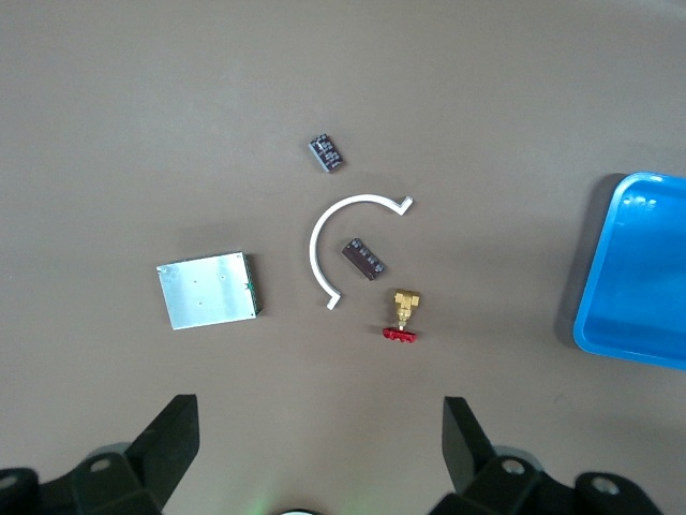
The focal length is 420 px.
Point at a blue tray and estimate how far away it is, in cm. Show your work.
Pixel: (632, 310)
Edges: (627, 358), (659, 175)
Size in pixels = sqrt((659 - 627)**2 + (358 - 175)**2) = 186 px
Actual size ~ 26.1 cm
Distance from the camera = focal length * actual size / size in pixels = 420 * 26.1 / 186 = 58.9 cm
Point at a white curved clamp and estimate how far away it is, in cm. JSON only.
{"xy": [399, 208], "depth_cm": 58.3}
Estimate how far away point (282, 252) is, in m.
0.625
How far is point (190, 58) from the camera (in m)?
0.579
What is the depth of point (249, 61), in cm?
57.7
